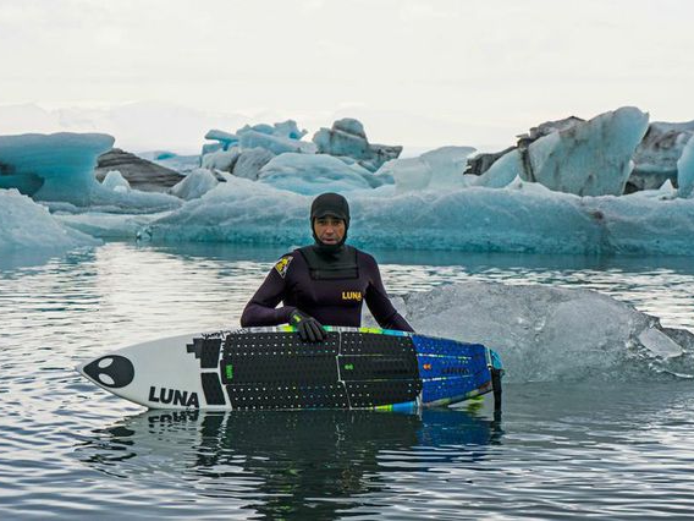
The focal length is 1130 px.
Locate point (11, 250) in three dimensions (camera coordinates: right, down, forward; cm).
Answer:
(-926, -29, 3112)

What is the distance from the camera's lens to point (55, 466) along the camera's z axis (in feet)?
21.3

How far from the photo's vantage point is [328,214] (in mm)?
8093

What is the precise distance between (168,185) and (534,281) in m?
49.5

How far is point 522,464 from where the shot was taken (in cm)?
669

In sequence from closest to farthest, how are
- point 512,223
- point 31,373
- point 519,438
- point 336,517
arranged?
point 336,517
point 519,438
point 31,373
point 512,223

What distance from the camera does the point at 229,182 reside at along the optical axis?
39.0 m

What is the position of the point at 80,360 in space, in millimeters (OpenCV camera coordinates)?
(-2545, 949, 10754)

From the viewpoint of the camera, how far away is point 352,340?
27.2ft

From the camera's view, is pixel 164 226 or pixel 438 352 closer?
pixel 438 352

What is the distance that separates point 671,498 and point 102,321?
943 cm

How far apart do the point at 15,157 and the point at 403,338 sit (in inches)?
1331

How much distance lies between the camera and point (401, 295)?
37.4 feet

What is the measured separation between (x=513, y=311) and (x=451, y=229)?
67.8 ft

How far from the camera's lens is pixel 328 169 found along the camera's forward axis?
177 feet

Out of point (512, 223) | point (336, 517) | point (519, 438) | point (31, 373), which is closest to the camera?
point (336, 517)

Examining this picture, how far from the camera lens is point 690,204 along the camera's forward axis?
98.0ft

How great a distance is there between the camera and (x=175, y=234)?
35974 mm

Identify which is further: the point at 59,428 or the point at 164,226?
the point at 164,226

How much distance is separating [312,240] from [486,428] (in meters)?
25.9

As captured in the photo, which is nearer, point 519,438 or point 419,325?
point 519,438

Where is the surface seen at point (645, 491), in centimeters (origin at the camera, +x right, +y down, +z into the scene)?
(158, 122, 601)

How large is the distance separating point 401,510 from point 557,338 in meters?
5.00
